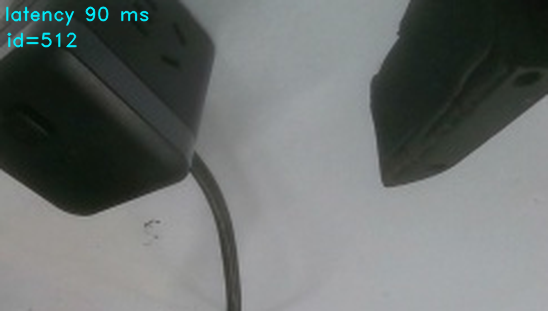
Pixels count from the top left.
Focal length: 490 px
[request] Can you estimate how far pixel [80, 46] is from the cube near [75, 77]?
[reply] Measured in 3D, the distance from the cube near [75, 77] to pixel [80, 46] is 0.008 meters.
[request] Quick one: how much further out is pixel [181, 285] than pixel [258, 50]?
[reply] The difference in camera distance, pixel [181, 285] minus pixel [258, 50], is 0.138 meters.
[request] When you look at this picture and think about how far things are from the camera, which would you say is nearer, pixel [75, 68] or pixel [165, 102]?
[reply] Comparing pixel [75, 68] and pixel [165, 102], the smaller distance from the camera belongs to pixel [75, 68].
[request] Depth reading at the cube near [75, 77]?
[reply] The estimated depth of the cube near [75, 77] from the camera is 0.118 meters.
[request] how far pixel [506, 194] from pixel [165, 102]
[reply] Straight-line distance, pixel [506, 194] to pixel [165, 102]: 0.161 meters.
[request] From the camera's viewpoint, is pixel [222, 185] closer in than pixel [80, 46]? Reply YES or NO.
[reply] NO
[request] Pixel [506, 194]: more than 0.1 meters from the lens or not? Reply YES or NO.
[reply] YES
